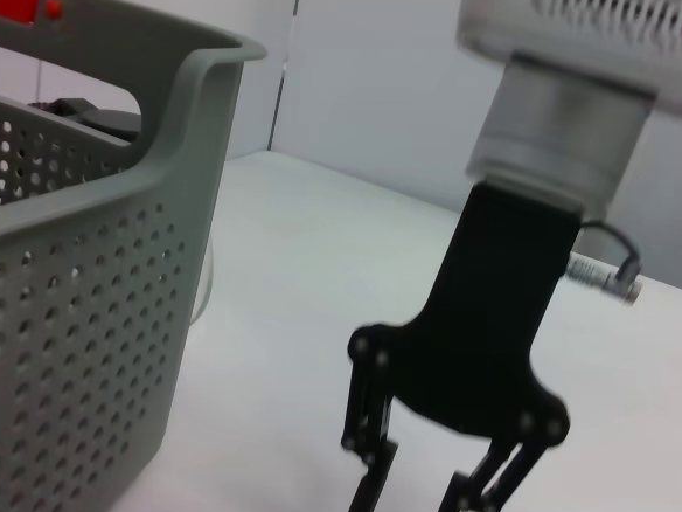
Input: Estimate, in the real 3D scene, the distance from the spot at pixel [445, 109] to the spot at pixel [78, 267]. (Unit: millimetres) Just the number.
Output: 649
Input: Estimate, in the real 3D scene, the distance from the spot at pixel [168, 323] to the spot at pixel [293, 129]. (Unit: millimetres) Just the number.
Output: 609
Input: Estimate, in the real 3D scene, the distance from the spot at pixel [203, 39] to the spot at pixel [124, 504]. (Unit: millimetres) Just the number.
Output: 195
Input: The spot at pixel [124, 504] is how far from the camera (millimetres)? Just the number.
Output: 299
